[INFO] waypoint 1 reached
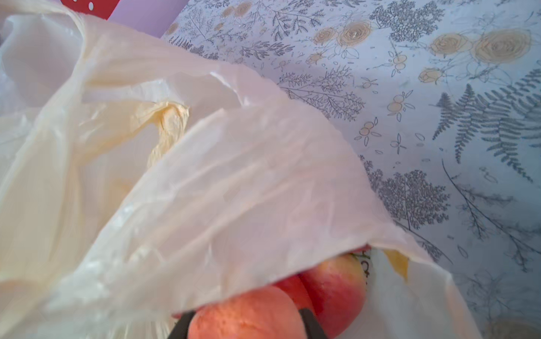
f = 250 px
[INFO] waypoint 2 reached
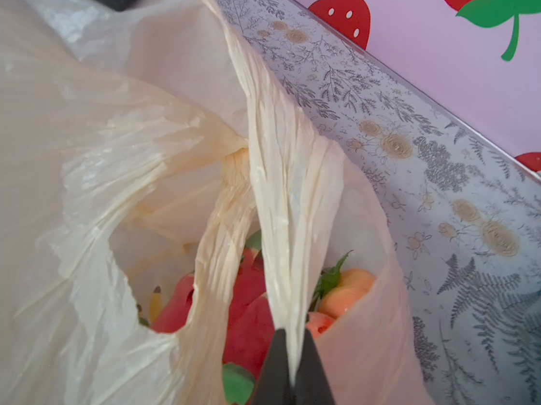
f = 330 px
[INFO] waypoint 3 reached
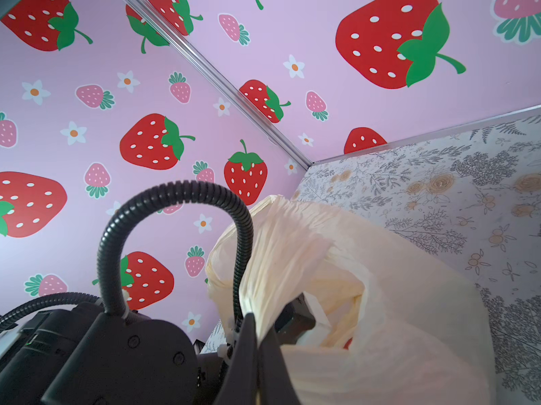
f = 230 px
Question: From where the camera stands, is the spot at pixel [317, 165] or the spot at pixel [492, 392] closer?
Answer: Between the spot at pixel [317, 165] and the spot at pixel [492, 392], the one more in the foreground is the spot at pixel [492, 392].

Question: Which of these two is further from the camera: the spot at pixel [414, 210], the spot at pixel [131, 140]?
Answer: Between the spot at pixel [414, 210] and the spot at pixel [131, 140], the greater distance from the camera belongs to the spot at pixel [131, 140].

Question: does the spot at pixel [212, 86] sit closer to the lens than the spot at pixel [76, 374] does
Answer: no

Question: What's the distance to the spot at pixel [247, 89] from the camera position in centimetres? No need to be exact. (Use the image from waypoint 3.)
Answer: Relative to the camera, the spot at pixel [247, 89] sits at a depth of 76 centimetres.

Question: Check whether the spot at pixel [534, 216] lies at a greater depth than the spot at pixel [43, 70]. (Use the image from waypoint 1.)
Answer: yes

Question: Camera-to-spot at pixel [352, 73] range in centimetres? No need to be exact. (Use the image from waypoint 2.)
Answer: In camera coordinates, the spot at pixel [352, 73] has a depth of 48 centimetres.

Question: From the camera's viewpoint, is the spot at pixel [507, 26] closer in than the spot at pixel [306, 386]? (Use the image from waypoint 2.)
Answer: no

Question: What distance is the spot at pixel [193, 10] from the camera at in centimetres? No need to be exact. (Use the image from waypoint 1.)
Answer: The depth of the spot at pixel [193, 10] is 60 centimetres.

